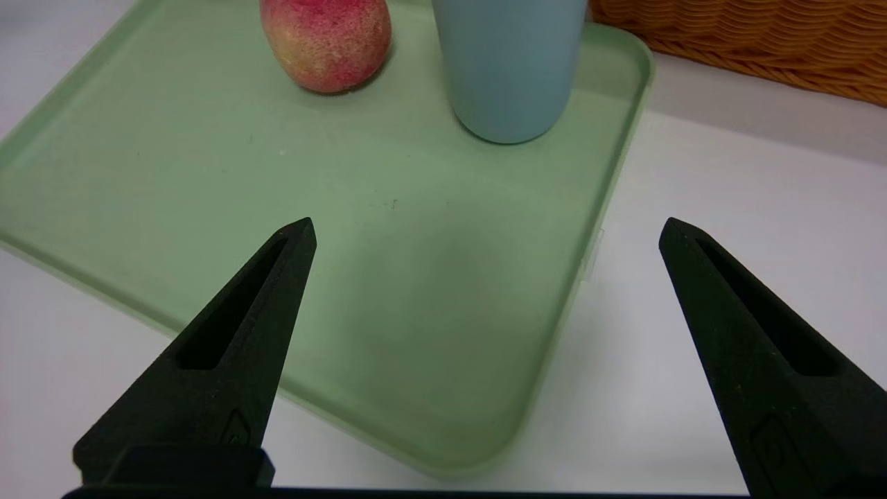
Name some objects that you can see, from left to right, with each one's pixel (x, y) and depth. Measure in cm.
red peach: [324, 46], 25.1 cm
green tray: [449, 263], 23.7 cm
blue cup: [510, 66], 19.9 cm

